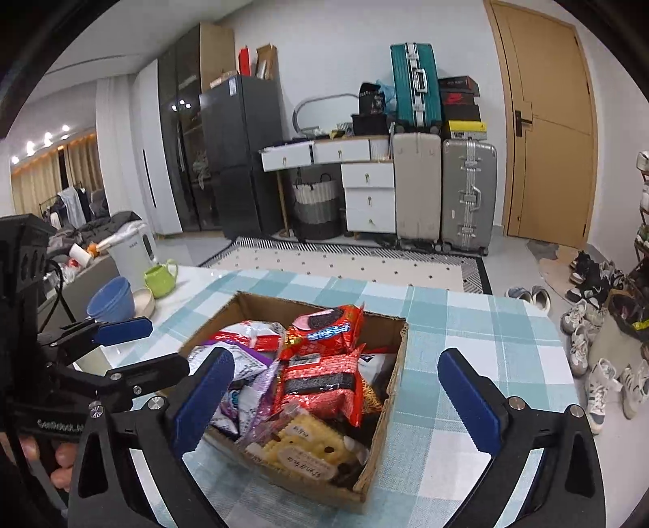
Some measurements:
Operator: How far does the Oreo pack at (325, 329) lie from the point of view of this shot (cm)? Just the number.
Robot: 19.6
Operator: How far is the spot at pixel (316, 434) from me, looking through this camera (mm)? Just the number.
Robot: 156
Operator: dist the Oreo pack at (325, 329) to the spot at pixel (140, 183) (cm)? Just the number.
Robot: 397.2
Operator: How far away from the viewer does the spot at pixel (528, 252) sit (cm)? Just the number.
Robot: 157.7
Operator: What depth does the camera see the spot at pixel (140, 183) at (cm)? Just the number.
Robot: 257.4
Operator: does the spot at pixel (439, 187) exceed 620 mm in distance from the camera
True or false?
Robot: True
